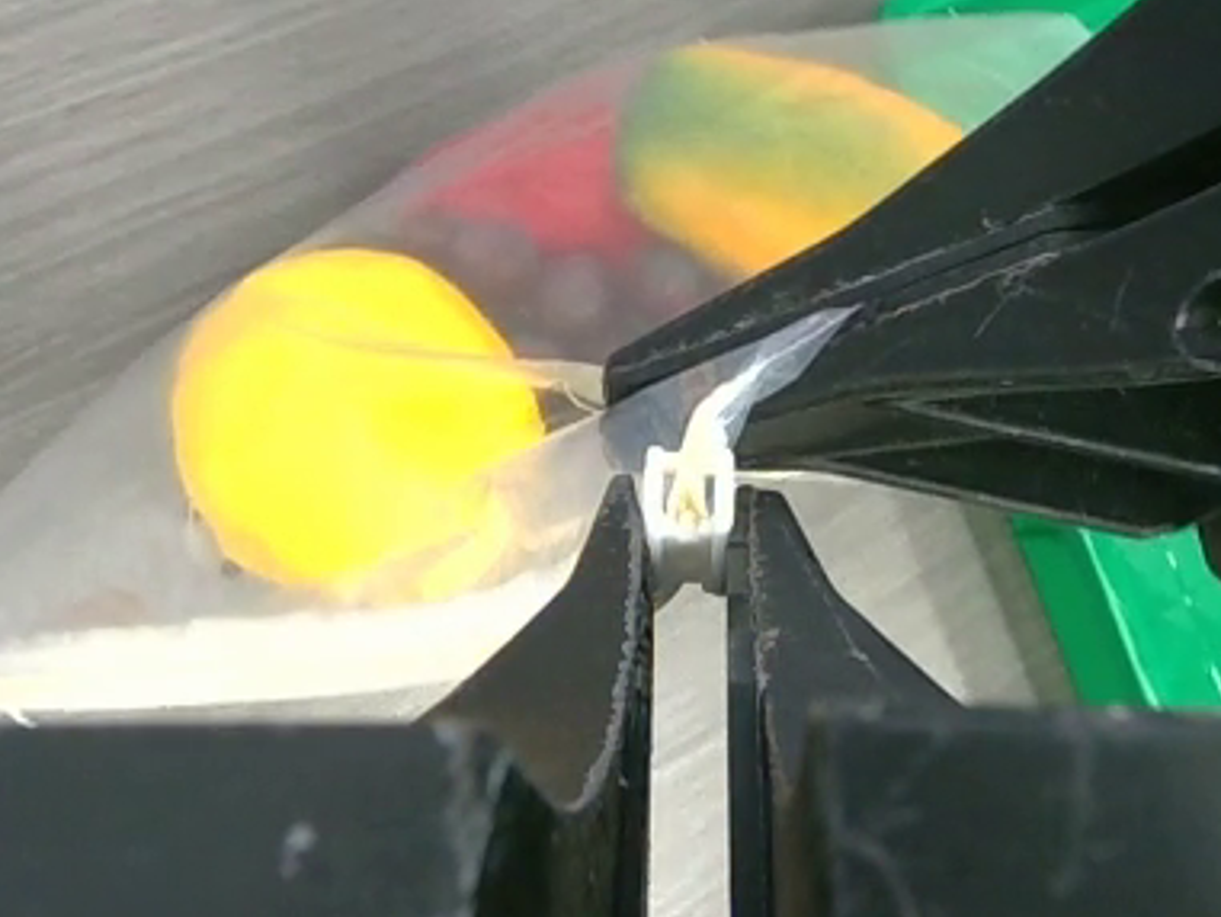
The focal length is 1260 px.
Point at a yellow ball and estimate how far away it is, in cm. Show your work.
Pixel: (328, 450)
Endpoints: (178, 458), (497, 374)
Size in the image = √((497 − 178)² + (458 − 374)²) = 330 px
Physical size ≈ 6.4 cm
Distance = focal length × physical size / size in the image = 1260 × 6.4 / 330 = 24.4 cm
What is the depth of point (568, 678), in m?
0.089
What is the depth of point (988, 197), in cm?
13.2
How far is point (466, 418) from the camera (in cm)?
23.3
